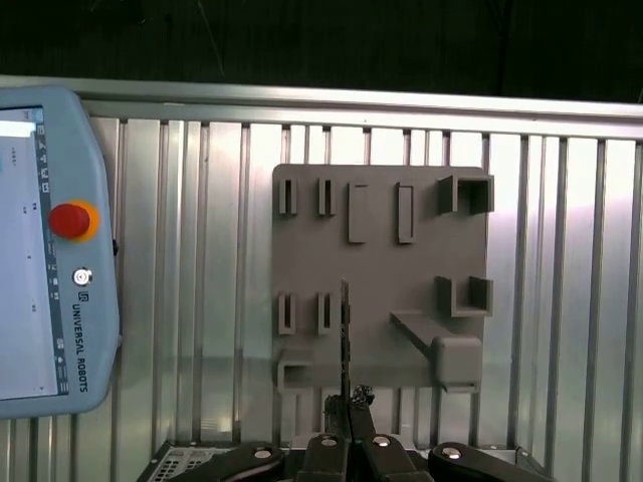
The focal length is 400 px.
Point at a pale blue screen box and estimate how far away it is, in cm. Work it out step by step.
Position in the image: (50, 302)
Opposite edges: (60, 87), (60, 414)
Size in pixels = 414 - 87 = 327 px
Physical size ~ 28.9 cm
Depth = focal length * physical size / size in pixels = 400 * 28.9 / 327 = 35.4 cm
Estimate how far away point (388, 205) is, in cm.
38.3
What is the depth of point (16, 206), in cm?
34.8
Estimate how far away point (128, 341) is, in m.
0.385
